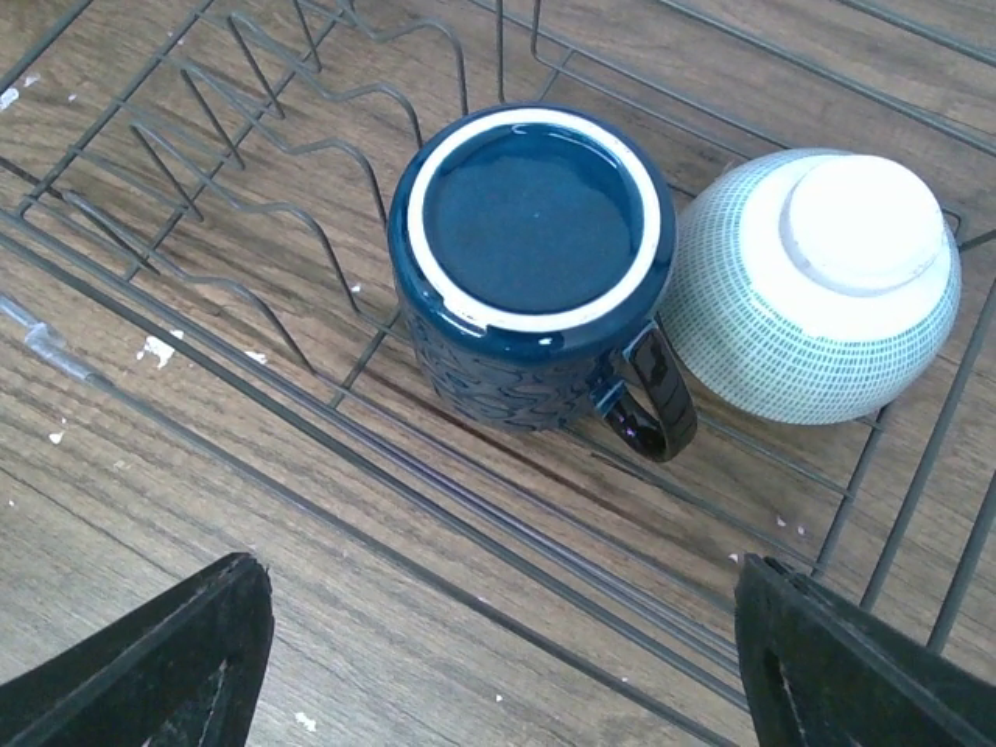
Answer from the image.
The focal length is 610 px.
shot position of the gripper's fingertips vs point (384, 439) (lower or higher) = lower
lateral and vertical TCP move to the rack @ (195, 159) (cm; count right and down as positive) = (-15, -4)
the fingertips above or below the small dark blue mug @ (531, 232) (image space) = below
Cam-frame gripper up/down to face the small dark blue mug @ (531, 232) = up
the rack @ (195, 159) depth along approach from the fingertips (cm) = 24
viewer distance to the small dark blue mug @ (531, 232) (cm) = 17
